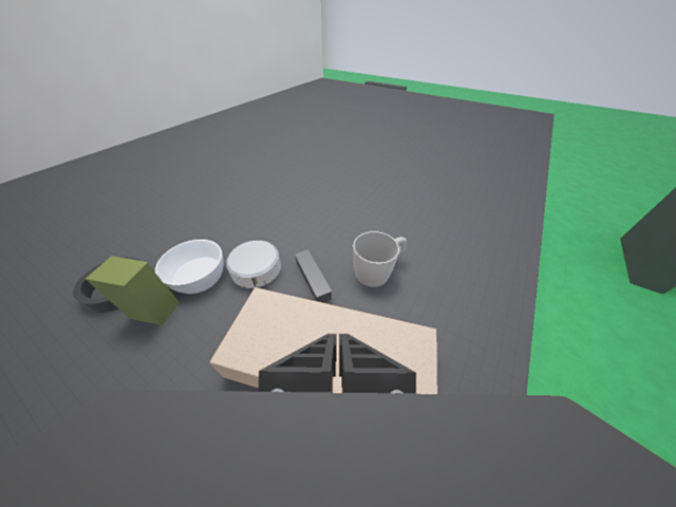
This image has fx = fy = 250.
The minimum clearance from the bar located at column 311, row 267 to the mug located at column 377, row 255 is 5.3 cm.
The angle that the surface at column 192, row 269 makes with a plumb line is 90°.
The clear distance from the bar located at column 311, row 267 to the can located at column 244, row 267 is 2.7 cm.
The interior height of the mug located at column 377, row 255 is 6.2 cm.
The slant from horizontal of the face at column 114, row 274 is 0°.
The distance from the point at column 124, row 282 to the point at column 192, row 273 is 12.8 cm.
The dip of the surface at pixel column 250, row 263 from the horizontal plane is 0°.
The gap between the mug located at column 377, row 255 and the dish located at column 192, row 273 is 21.5 cm.
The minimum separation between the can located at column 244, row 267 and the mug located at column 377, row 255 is 12.6 cm.
